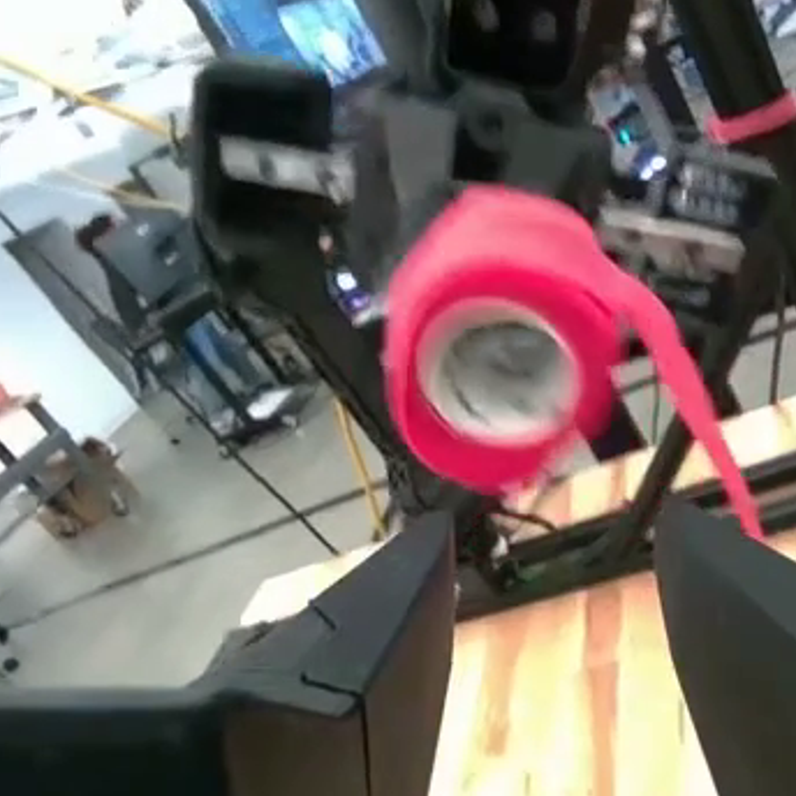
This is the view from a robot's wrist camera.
Question: Shift the hand to face the roll seen at (x=494, y=343): how much over and up or down?
Answer: Left by 0.9 centimeters / up by 2.0 centimeters

Question: Find the distance between the roll seen at (x=494, y=343) and the camera.
Answer: 14.4 centimeters

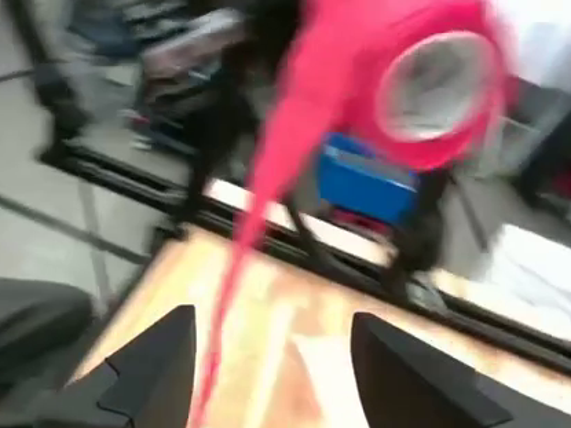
Question: Shift the hand to face the roll seen at (x=432, y=76): how much over and up or down?
Answer: Right by 4.3 centimeters / up by 5.8 centimeters

Question: Find the distance between the roll seen at (x=432, y=76) and the camera.
Answer: 12.1 centimeters

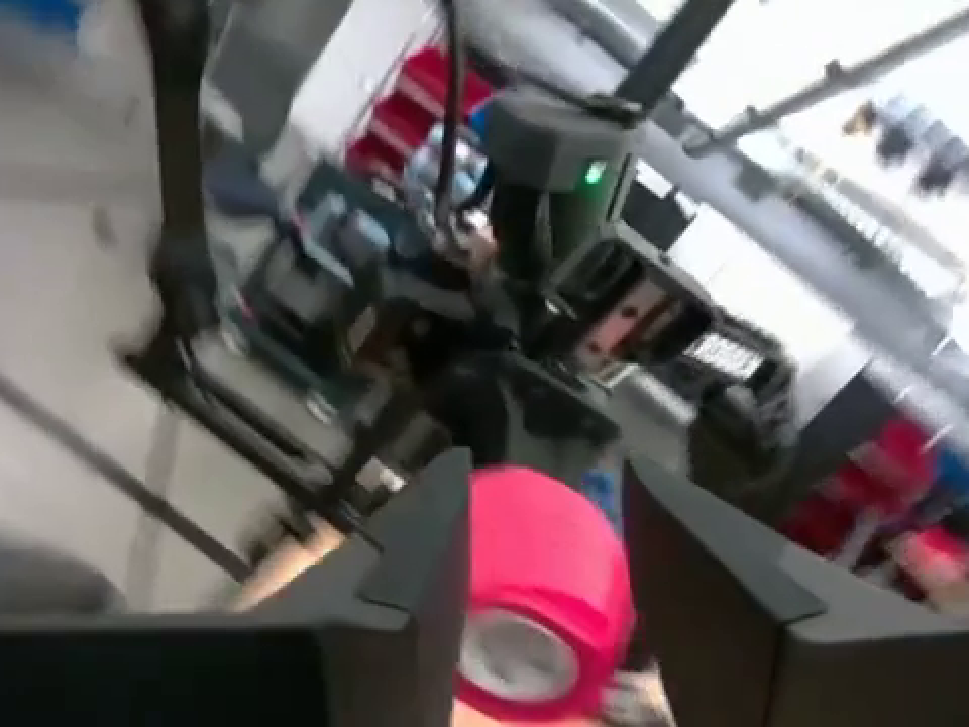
Question: Find the distance between the roll seen at (x=533, y=576) and the camera.
Answer: 15.9 centimeters

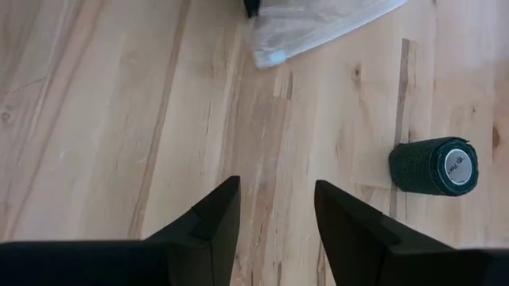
Question: Find the distance between the dark green bandage roll seen at (x=434, y=166) and the camera.
Answer: 21.0 centimeters

